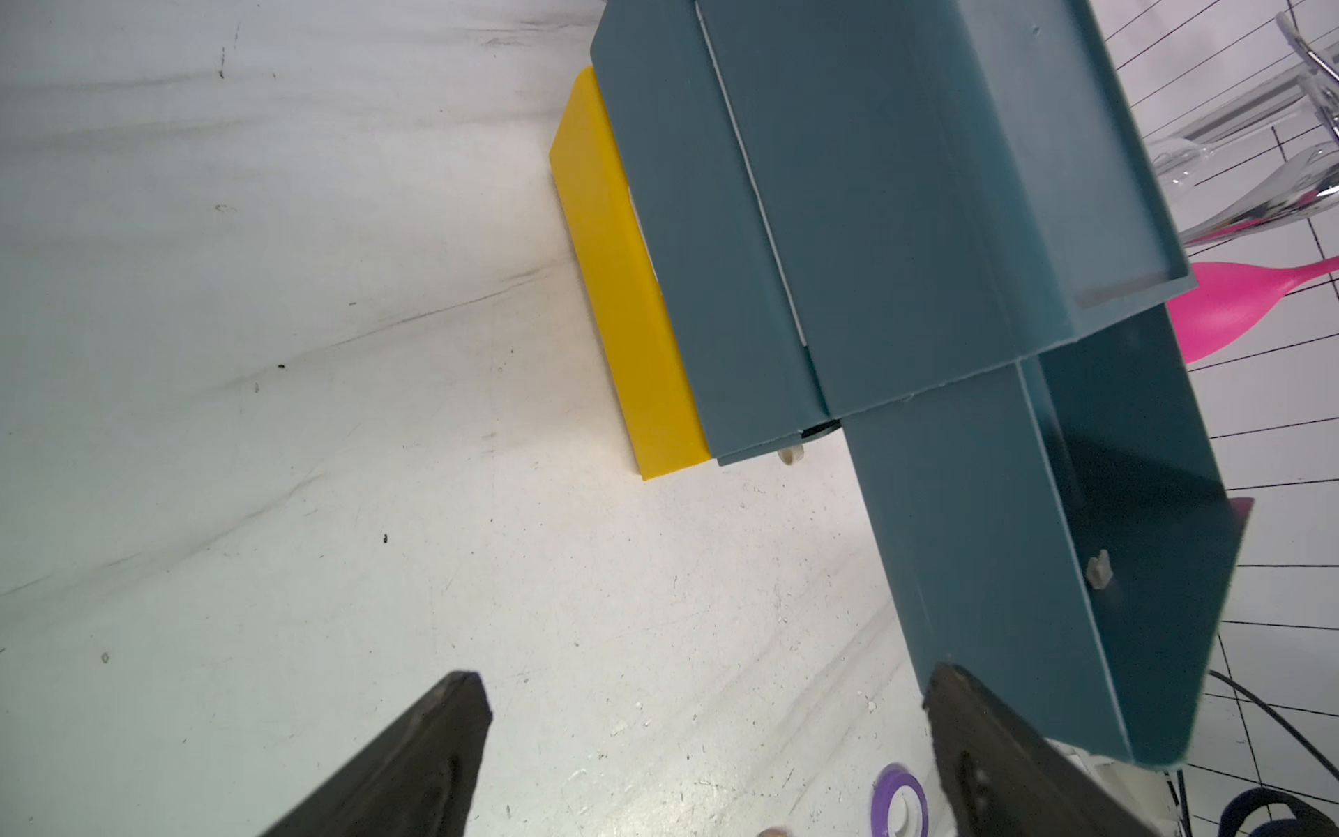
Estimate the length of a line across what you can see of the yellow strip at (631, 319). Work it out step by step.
Actual span: about 19.6 cm
Opposite edges: (567, 106), (677, 469)
Span in pixels = sqrt((677 - 567)^2 + (469 - 106)^2) = 379 px
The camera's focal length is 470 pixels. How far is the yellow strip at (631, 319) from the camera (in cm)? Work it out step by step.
Depth = focal length * actual span / span in pixels = 470 * 19.6 / 379 = 24.3 cm
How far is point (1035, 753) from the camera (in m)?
0.07
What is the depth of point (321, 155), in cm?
23.2
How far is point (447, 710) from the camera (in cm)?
8.2
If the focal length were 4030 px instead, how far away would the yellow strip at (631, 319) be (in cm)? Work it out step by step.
Depth = focal length * actual span / span in pixels = 4030 * 19.6 / 379 = 208.4 cm
